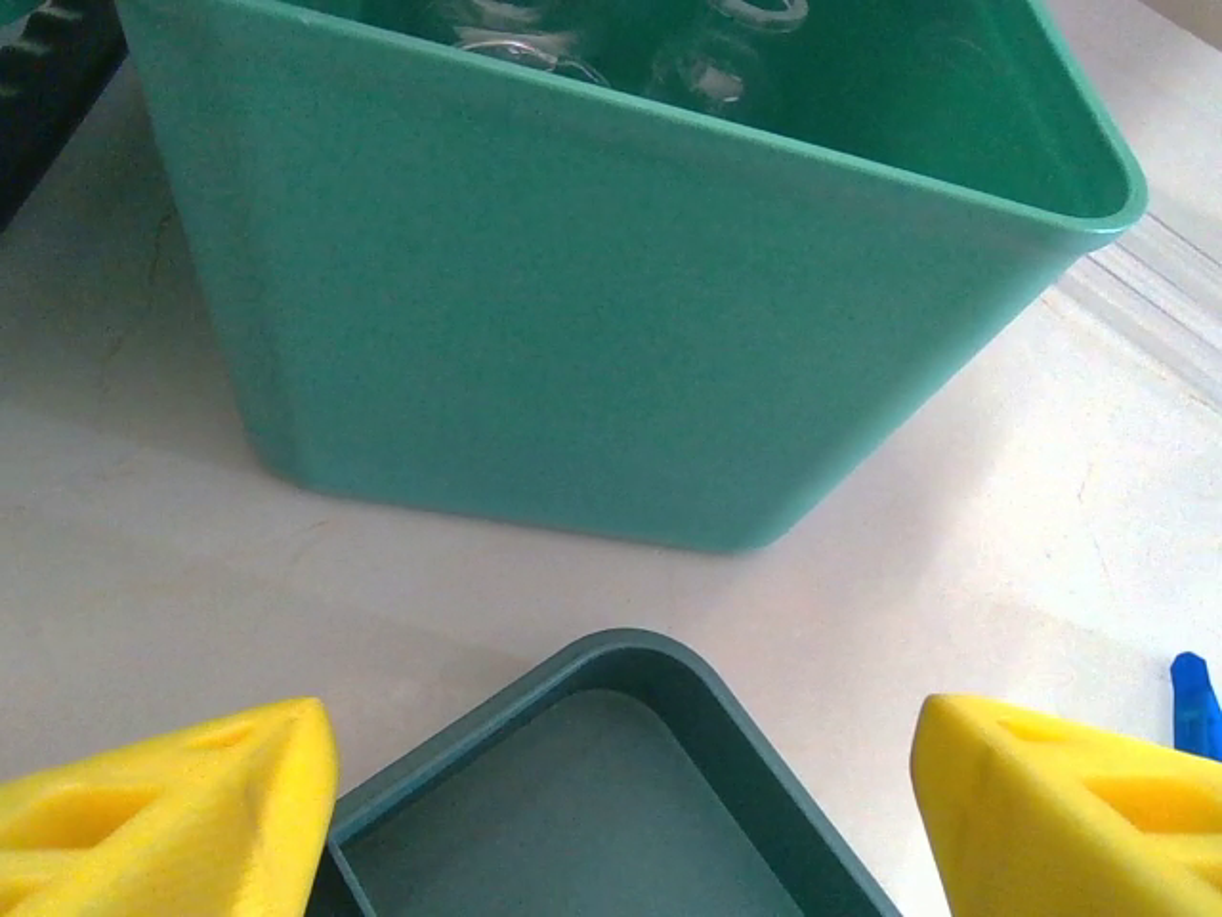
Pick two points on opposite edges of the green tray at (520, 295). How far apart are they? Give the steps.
True size ≈ 13.8 cm
Edges: (201, 275), (1056, 275)
Size in the image = 1056 - 201 = 855 px
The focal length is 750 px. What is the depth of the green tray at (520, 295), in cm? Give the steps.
Depth = focal length × true size / size in the image = 750 × 13.8 / 855 = 12.1 cm
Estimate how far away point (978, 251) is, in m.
0.109
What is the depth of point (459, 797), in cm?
15.5
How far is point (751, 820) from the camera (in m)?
0.161
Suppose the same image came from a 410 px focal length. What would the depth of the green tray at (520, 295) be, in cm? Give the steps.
Depth = focal length × true size / size in the image = 410 × 13.8 / 855 = 6.6 cm
